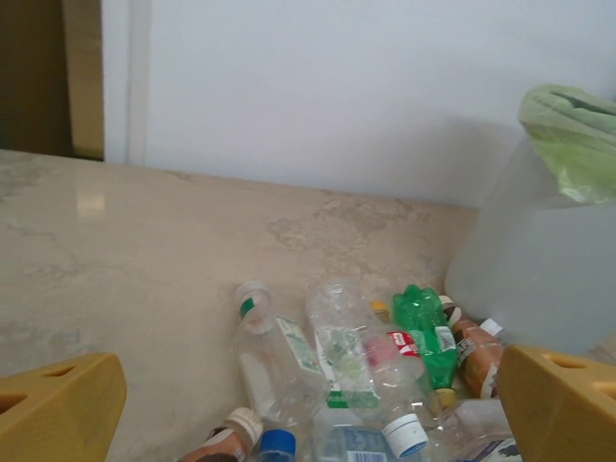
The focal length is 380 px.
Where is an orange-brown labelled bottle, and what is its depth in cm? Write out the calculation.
Pixel: (479, 350)
Edge pixels: (457, 349), (496, 339)
Span in pixels = sqrt((496 - 457)^2 + (349 - 339)^2) = 40 px
Real span: about 4.6 cm
Depth = focal length * real span / span in pixels = 380 * 4.6 / 40 = 43.7 cm
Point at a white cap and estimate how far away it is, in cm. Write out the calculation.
Pixel: (405, 435)
Edge pixels: (389, 444), (421, 427)
Span in pixels = sqrt((421 - 389)^2 + (444 - 427)^2) = 36 px
Real span: about 2.9 cm
Depth = focal length * real span / span in pixels = 380 * 2.9 / 36 = 30.6 cm
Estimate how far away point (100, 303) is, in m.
0.40
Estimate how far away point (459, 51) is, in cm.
65.9
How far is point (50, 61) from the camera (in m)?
0.58
